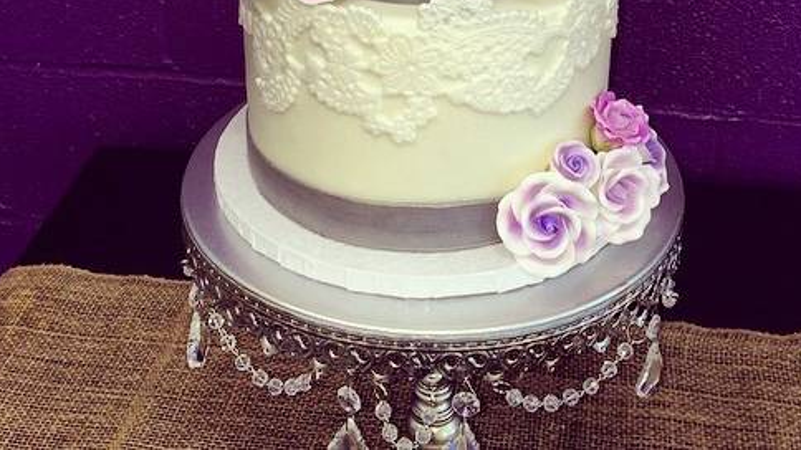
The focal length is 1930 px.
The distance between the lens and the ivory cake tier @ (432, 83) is 1.33 m.
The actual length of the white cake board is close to 0.31 m.
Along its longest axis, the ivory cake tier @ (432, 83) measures 0.26 m.
